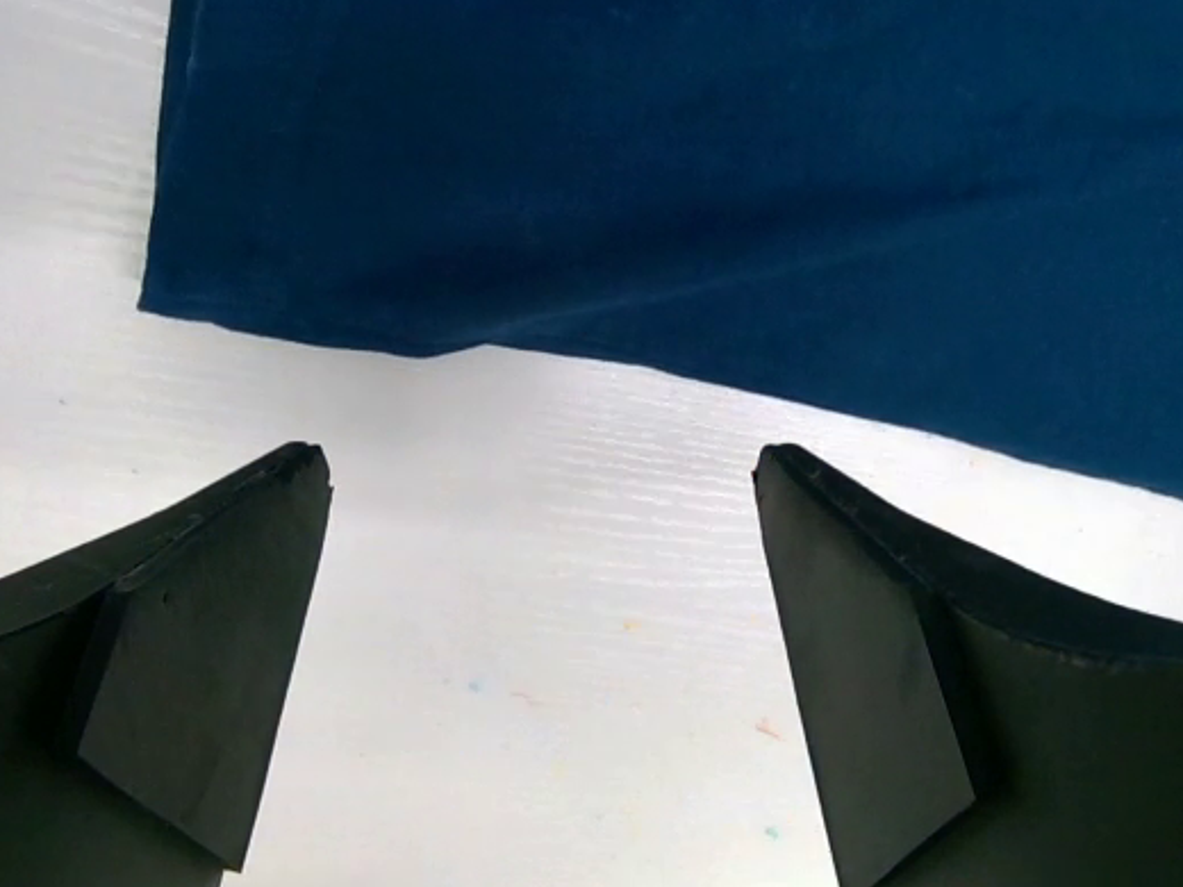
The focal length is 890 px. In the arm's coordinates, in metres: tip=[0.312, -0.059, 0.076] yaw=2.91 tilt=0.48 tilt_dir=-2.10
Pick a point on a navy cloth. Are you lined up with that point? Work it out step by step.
Navy cloth: pixel (879, 112)
Where the gripper would land: (510, 330)
Gap right in the image ~ 0.083 m
Gap up in the image ~ 0.045 m
Image right, in the arm's axes = (cos(yaw), sin(yaw)) = (cos(2.91), sin(2.91)) = (-0.973, 0.230)
Image up, in the arm's axes = (-sin(yaw), cos(yaw)) = (-0.230, -0.973)
Move = gap right * image right + gap up * image up = 0.083 * (-0.973, 0.230) + 0.045 * (-0.230, -0.973) = (-0.091, -0.025) m
Goal = tip + move = (0.312, -0.059) + (-0.091, -0.025) = (0.221, -0.084) m
Length of the move = sqrt((-0.091)**2 + (-0.025)**2) = 0.094 m
Lined up (within 0.02 m)? 0.094 >= 0.02, so no
